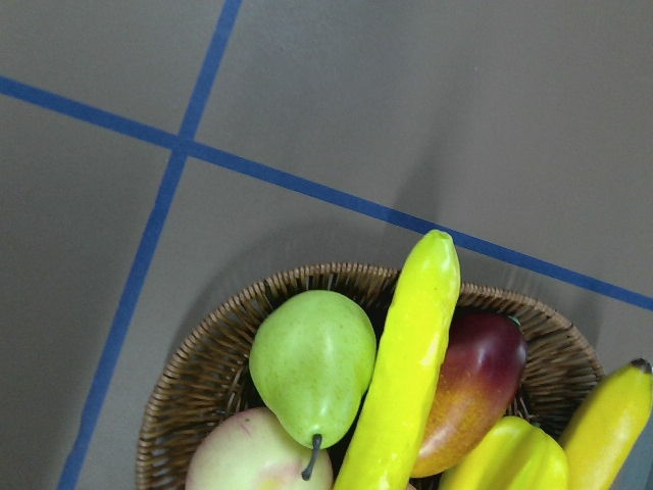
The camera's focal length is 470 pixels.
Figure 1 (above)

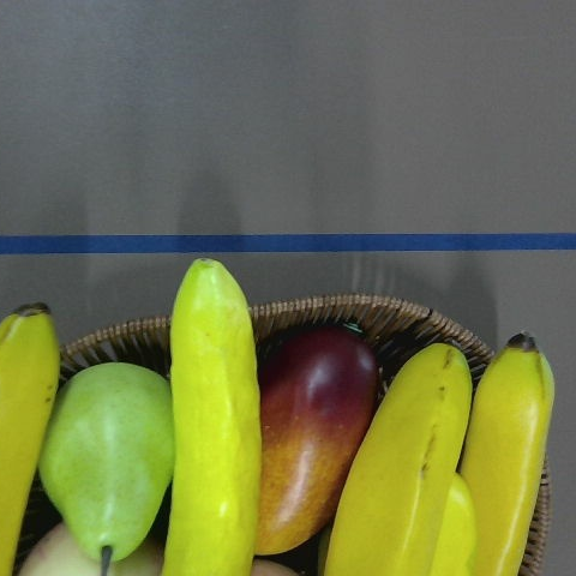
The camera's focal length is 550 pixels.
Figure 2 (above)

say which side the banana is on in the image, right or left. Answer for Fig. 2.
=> left
